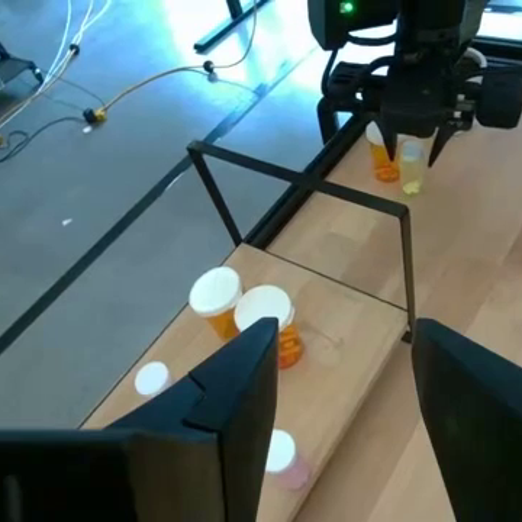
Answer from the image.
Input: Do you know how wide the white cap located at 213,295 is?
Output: 4.4cm
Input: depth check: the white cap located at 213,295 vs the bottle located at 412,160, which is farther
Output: The bottle
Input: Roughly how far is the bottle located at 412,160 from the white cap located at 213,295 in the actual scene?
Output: 28.4cm
